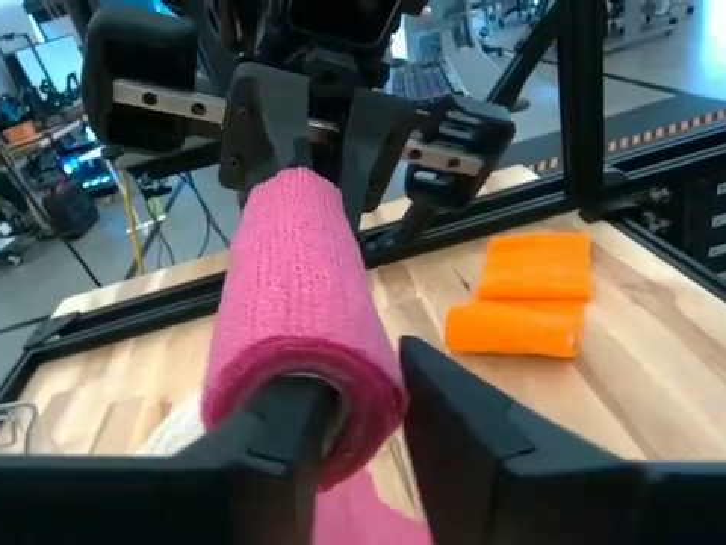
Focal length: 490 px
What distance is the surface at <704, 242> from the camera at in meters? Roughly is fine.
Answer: 0.65 m.
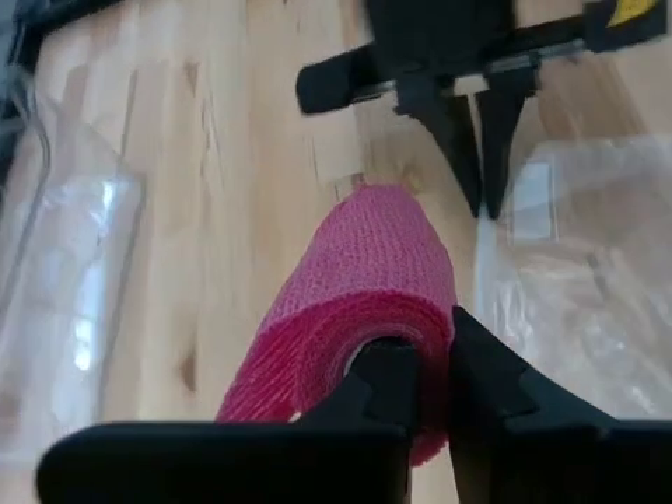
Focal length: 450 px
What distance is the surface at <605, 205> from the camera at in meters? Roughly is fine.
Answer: 0.24 m.
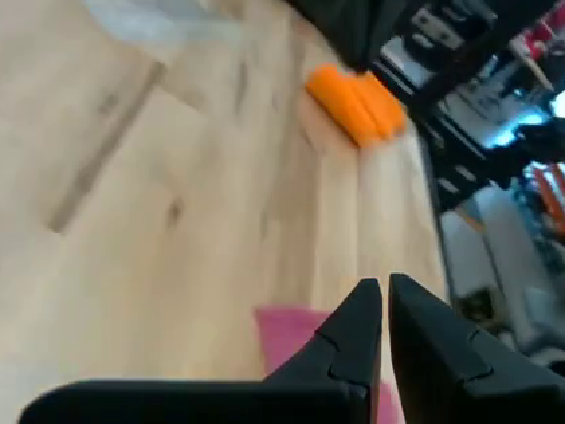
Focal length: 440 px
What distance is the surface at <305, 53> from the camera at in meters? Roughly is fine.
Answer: 0.54 m.
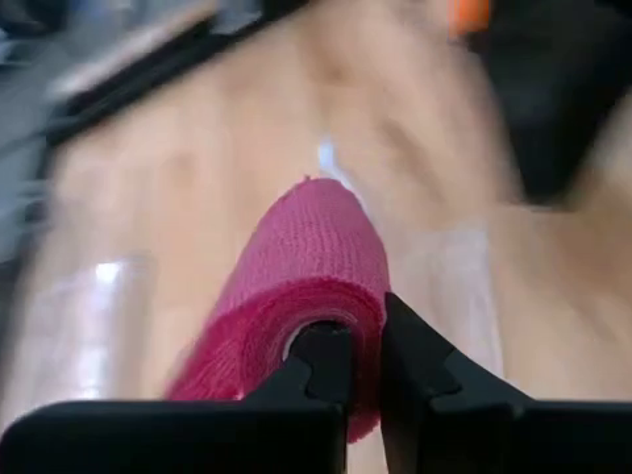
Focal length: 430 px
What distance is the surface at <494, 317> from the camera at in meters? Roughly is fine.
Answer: 0.24 m.
